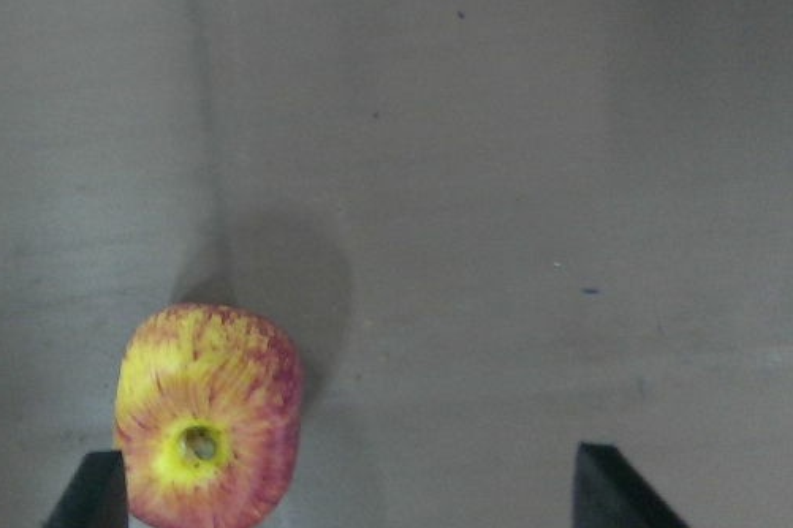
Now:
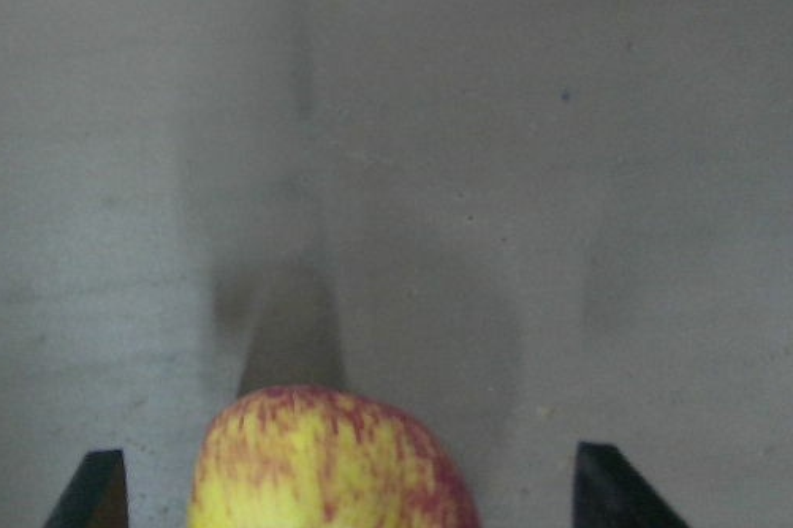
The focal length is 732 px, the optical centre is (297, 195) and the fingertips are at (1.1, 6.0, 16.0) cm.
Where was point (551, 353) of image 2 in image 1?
[373, 284]
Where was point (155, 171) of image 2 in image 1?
[112, 167]
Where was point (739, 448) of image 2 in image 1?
[496, 343]
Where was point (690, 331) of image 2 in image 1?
[463, 269]
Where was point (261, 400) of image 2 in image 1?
[171, 307]
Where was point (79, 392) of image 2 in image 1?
[63, 316]
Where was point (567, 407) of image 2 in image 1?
[384, 320]
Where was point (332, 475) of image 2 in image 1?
[201, 338]
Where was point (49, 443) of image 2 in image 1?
[43, 351]
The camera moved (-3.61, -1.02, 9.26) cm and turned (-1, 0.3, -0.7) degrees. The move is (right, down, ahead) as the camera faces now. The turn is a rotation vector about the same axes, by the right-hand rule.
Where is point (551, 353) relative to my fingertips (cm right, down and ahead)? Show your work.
In image 1: (373, 284)
Lens distortion: small
Corrected for the turn = (373, 284) rotated by (1, -0.3, 0.7) degrees = (368, 272)
Shift in x = 368 - 551 = -183 px
Pixels from centre = 368 - 297 = 71 px
Depth = (focal length * move right - pixels from centre * move ahead) / shift = (732 * (-3.61) - 71 * 9.26) / (-183) = (-2642.52 - 657.46) / (-183) = -3299.98 / (-183) = 18.0 cm
Right of the camera = (x - centre x) * depth / focal length = (551 - 297) * 18.0 / 732 = 6.2 cm
Down from the camera = (y - centre y) * depth / focal length = (353 - 195) * 18.0 / 732 = 3.9 cm
From the fingertips = (right, down, depth) - fingertips = (6.2, 3.9, 18.0) - (1.1, 6.0, 16.0) = (5.1, -2.1, 2.0) cm
Between the fingers? no
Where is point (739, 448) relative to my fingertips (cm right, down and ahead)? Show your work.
In image 1: (496, 343)
Lens distortion: small
Corrected for the turn = (496, 343) rotated by (1, -0.3, 0.7) degrees = (489, 332)
Shift in x = 489 - 739 = -250 px
Pixels from centre = 489 - 297 = 192 px
Depth = (focal length * move right - pixels from centre * move ahead) / shift = (732 * (-3.61) - 192 * 9.26) / (-250) = (-2642.52 - 1777.92) / (-250) = -4420.44 / (-250) = 17.7 cm
Right of the camera = (x - centre x) * depth / focal length = (739 - 297) * 17.7 / 732 = 10.7 cm
Down from the camera = (y - centre y) * depth / focal length = (448 - 195) * 17.7 / 732 = 6.1 cm
From the fingertips = (right, down, depth) - fingertips = (10.7, 6.1, 17.7) - (1.1, 6.0, 16.0) = (9.6, 0.1, 1.7) cm
Between the fingers? no
